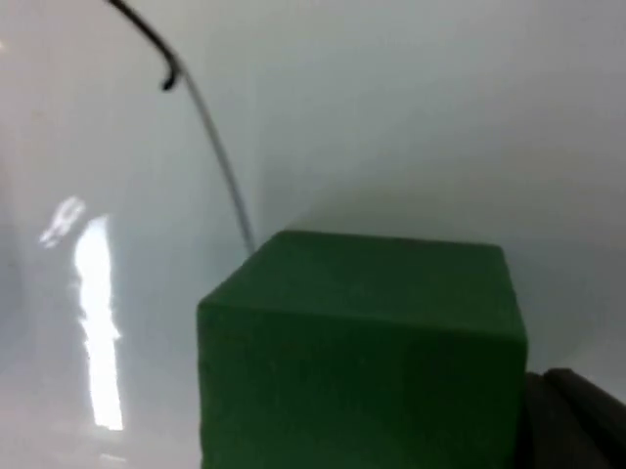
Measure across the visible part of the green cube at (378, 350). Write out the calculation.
Physical size ≈ 5.4 cm
Endpoints: (199, 350), (526, 350)
Size in pixels = 526 − 199 = 327 px
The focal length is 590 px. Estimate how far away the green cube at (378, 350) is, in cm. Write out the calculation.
Depth = focal length × physical size / size in pixels = 590 × 5.4 / 327 = 9.7 cm
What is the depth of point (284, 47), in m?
0.134
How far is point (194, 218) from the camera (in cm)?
15.0
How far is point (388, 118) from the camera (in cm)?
13.2
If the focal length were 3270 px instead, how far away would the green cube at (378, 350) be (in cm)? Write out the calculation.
Depth = focal length × physical size / size in pixels = 3270 × 5.4 / 327 = 54.0 cm
